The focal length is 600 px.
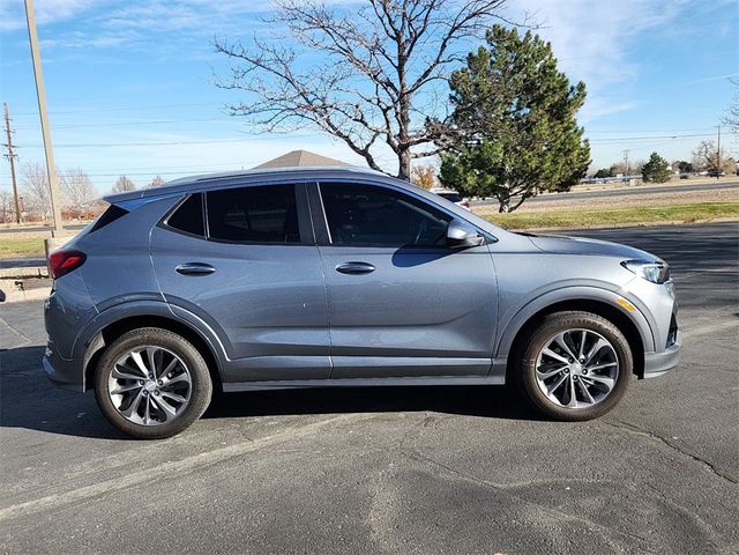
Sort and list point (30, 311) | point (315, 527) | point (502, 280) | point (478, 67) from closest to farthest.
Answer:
point (315, 527) < point (502, 280) < point (30, 311) < point (478, 67)

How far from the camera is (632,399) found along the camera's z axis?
453cm

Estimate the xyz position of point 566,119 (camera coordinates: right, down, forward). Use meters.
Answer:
(9.21, -7.37, 27.94)

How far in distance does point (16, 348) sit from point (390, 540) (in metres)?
6.10

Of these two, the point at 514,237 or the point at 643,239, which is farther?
the point at 643,239

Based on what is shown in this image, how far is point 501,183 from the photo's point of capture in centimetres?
2839

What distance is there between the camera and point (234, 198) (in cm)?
420

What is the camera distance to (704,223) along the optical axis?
63.2 feet

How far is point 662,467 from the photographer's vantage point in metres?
3.42

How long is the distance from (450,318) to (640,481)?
57.7 inches

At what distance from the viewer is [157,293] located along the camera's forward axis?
3.97 meters

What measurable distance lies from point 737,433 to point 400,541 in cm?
244

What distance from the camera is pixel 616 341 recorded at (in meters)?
4.04

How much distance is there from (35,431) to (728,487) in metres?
4.56

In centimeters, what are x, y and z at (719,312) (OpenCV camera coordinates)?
(425, 43, 725)

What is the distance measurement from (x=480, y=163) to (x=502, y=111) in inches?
381

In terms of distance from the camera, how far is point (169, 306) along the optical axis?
156 inches

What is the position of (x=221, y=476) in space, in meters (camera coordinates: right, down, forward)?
(-0.88, 1.18, 3.54)

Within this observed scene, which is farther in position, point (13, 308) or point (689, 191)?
point (689, 191)

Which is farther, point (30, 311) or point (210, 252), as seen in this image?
point (30, 311)

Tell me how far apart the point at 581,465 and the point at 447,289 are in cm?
134

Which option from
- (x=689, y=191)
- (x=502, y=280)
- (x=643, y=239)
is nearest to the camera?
(x=502, y=280)

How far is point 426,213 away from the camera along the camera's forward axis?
13.5 feet
